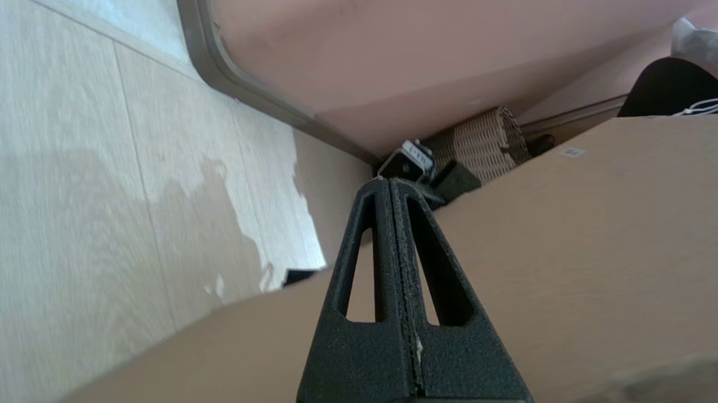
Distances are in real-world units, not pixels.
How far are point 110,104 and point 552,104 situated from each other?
102.8 centimetres

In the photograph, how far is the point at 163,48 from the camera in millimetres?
459

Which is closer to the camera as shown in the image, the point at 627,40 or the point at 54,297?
the point at 54,297

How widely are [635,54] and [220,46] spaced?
0.84 meters

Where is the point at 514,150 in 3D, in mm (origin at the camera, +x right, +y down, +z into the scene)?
(372, -122, 1040)

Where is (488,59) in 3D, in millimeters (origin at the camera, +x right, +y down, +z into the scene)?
(219, -242, 741)

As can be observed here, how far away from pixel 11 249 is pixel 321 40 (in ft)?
1.36

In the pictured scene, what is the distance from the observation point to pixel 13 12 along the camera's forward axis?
0.30 meters

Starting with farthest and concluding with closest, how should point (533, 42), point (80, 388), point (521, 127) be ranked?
point (521, 127) > point (533, 42) > point (80, 388)

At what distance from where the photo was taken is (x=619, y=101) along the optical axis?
1.19 m

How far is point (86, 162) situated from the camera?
1.061 ft

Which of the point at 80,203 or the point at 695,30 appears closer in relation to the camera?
the point at 80,203

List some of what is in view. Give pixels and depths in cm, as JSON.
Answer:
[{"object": "wicker basket", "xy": [476, 143], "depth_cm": 102.8}]

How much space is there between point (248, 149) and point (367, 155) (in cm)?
52.7

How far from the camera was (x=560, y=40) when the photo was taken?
0.74m

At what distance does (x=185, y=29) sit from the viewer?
1.660 feet

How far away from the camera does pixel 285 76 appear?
59.7 cm

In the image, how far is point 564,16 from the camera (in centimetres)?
66.8
